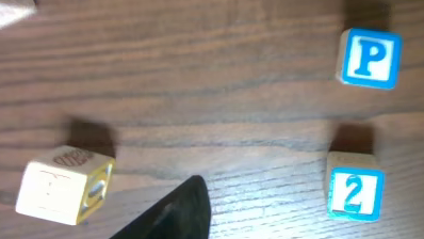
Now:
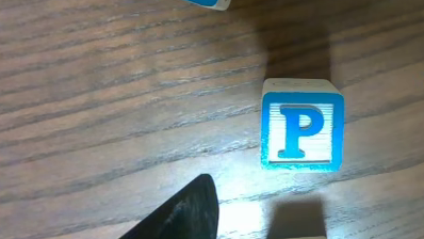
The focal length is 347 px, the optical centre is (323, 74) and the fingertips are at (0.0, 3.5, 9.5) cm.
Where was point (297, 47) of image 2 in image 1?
[367, 12]
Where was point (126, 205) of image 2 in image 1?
[233, 110]
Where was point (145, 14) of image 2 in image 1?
out of view
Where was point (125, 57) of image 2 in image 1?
[252, 6]
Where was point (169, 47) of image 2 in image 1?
[281, 3]
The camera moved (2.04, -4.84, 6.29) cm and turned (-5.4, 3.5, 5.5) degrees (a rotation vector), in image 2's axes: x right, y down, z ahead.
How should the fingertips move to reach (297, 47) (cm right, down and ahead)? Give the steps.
Match in image 1: (367, 12)
Lens distortion: small
Without the rotation = (367, 12) rotated by (5.4, -3.5, -5.5) degrees = (339, -25)
Disparity in y = -25 - 47 = -72 px
Pixels from centre = -25 - 74 = -99 px
Depth = (focal length × move down - pixels from centre × move ahead) / disparity = (347 × (-4.84) - (-99) × 6.29) / (-72) = (-1679.48 - (-622.71)) / (-72) = -1056.77 / (-72) = 14.7 cm
Right of the camera = (x - centre x) × depth / focal length = (297 - 323) × 14.7 / 347 = -1.1 cm
Down from the camera = (y - centre y) × depth / focal length = (47 - 74) × 14.7 / 347 = -1.1 cm
From the fingertips = (right, down, depth) - fingertips = (-1.1, -1.1, 14.7) - (0.0, 3.5, 9.5) = (-1.1, -4.6, 5.2) cm
Between the fingers? no
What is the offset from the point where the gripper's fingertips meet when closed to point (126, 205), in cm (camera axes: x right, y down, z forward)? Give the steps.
Match in image 1: (233, 110)
Lens distortion: small
Without the rotation = (233, 110) rotated by (5.4, -3.5, -5.5) degrees = (213, 87)
Disparity in y = 87 - 205 = -118 px
Pixels from centre = 87 - 74 = 13 px
Depth = (focal length × move down - pixels from centre × move ahead) / disparity = (347 × (-4.84) - 13 × 6.29) / (-118) = (-1679.48 - 81.77) / (-118) = -1761.25 / (-118) = 14.9 cm
Right of the camera ≈ -8.6 cm
Down from the camera ≈ 5.7 cm
From the fingertips = (right, down, depth) - fingertips = (-8.6, 5.7, 14.9) - (0.0, 3.5, 9.5) = (-8.6, 2.2, 5.4) cm
Between the fingers? no
